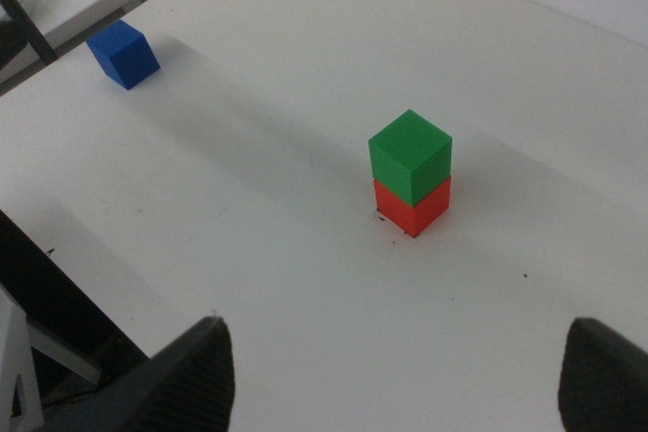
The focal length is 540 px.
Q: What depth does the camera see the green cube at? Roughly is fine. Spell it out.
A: forty-three centimetres
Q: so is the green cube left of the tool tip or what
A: no
